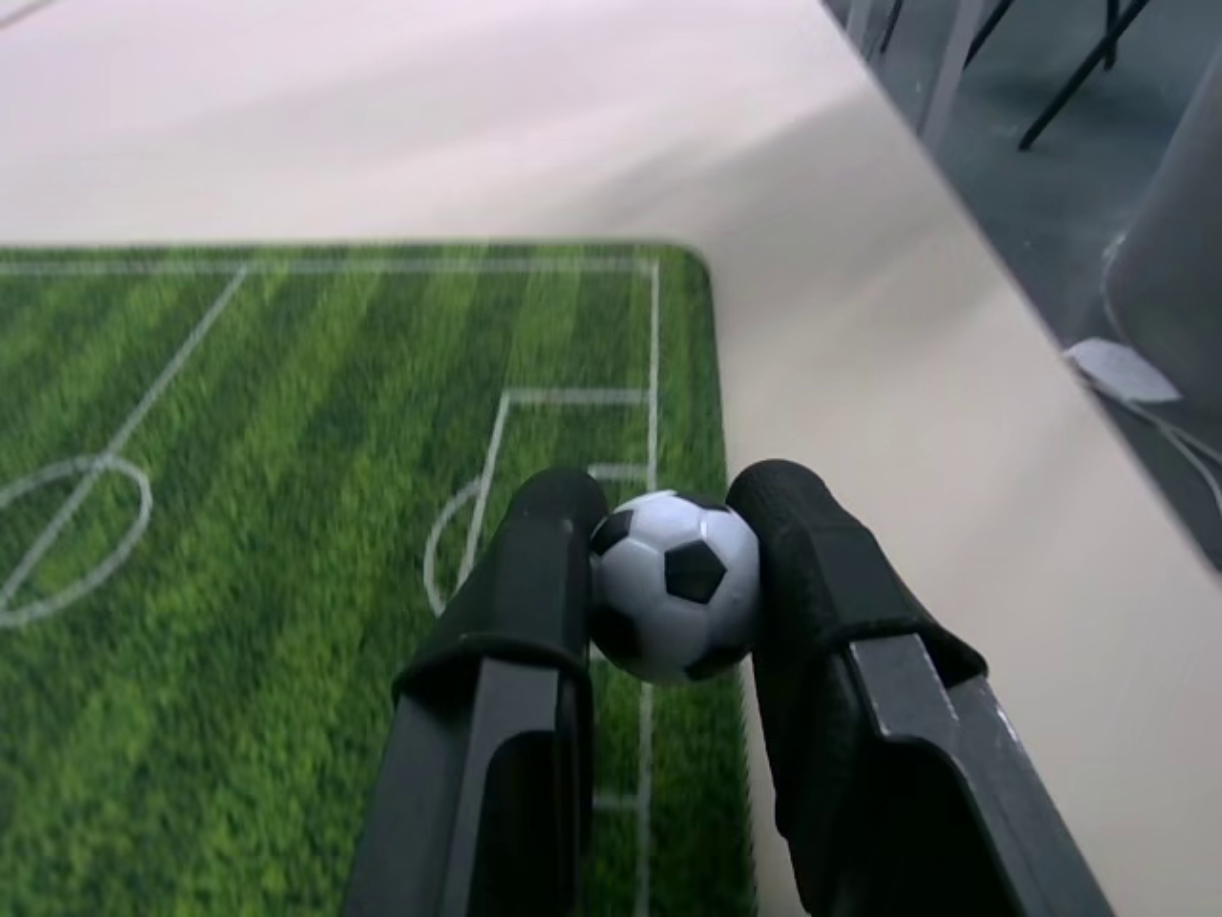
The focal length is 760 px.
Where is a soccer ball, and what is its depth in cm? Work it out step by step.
Location: (676, 554)
Edge pixels: (673, 683), (677, 494)
Span in the image = sqrt((677 - 673)^2 + (683 - 494)^2) = 189 px
Actual span: about 2.1 cm
Depth = focal length * actual span / span in the image = 760 * 2.1 / 189 = 8.4 cm
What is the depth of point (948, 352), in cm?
16.6
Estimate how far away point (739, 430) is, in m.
0.152
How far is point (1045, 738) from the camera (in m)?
0.103
